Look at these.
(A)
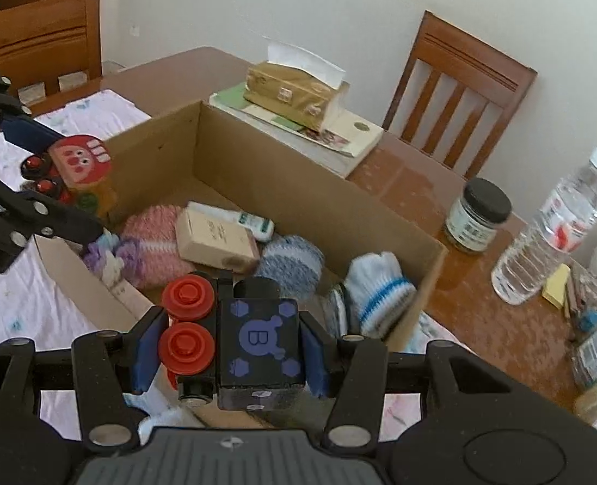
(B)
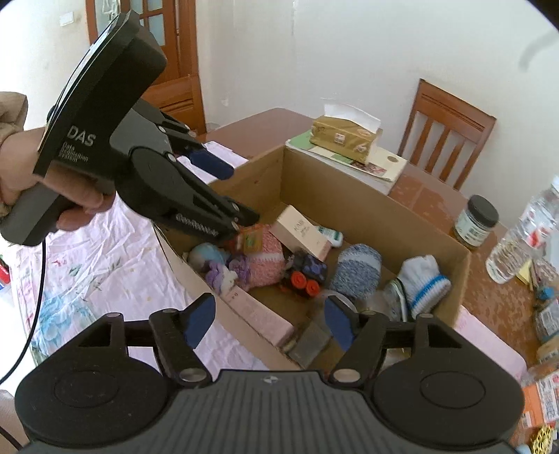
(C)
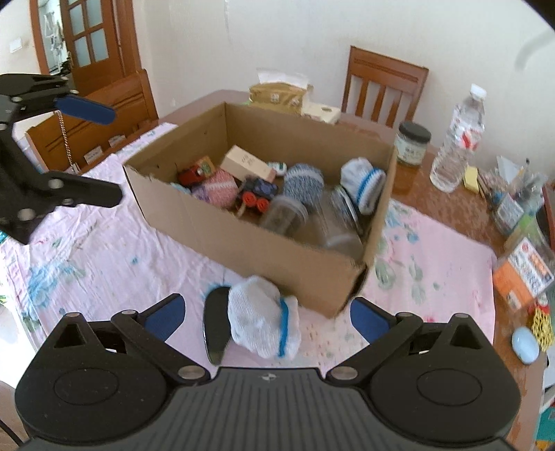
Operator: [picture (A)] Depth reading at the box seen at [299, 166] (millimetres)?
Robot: Around 374 mm
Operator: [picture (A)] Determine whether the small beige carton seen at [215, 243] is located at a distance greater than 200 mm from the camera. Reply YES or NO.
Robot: YES
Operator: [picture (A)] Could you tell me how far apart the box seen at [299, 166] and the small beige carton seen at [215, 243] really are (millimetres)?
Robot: Around 106 mm
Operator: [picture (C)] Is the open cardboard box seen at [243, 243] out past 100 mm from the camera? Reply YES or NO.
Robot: YES
